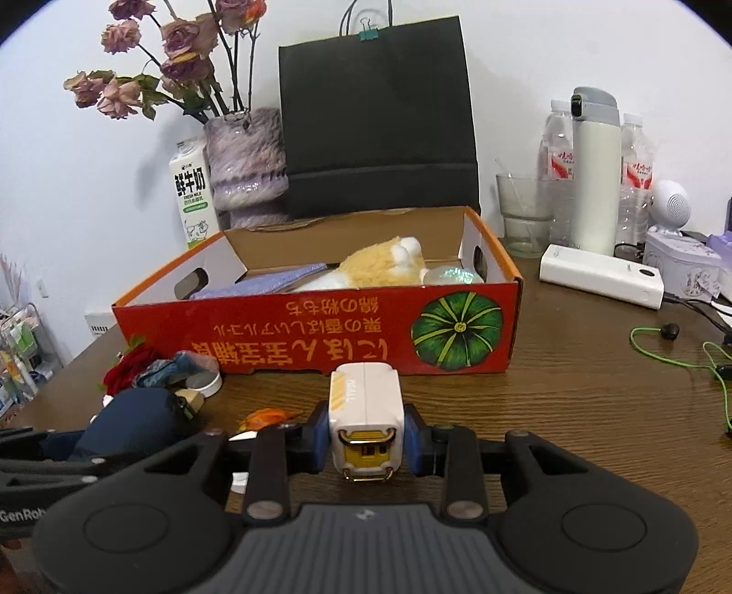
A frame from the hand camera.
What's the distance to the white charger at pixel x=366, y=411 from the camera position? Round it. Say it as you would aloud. twelve centimetres
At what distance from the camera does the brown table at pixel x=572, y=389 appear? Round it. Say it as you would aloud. twenty centimetres
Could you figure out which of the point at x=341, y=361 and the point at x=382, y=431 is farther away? the point at x=341, y=361
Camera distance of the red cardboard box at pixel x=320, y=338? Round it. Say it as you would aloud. twenty-three centimetres
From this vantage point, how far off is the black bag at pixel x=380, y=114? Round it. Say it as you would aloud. thirty-seven centimetres
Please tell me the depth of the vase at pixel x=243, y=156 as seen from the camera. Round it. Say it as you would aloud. forty-two centimetres
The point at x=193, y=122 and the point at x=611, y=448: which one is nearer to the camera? the point at x=611, y=448
